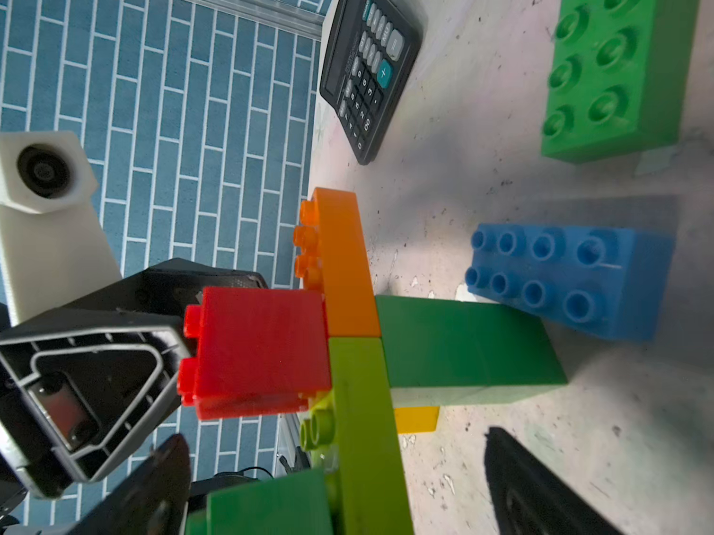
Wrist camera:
Of the blue brick seen at 587,277 and the orange brick seen at 331,264, how many sit further left in the photo than the orange brick seen at 331,264: one or none? Answer: none
In a mirrored copy of this image, which would be further right, the orange brick seen at 331,264 or the green brick seen at 628,11? Answer: the orange brick
Scanning the photo from top to bottom, do you reach the green brick seen at 628,11 after the orange brick seen at 331,264? Answer: no
Should a planner that only sees the left half of the picture be able to grasp the green brick seen at 628,11? Answer: no
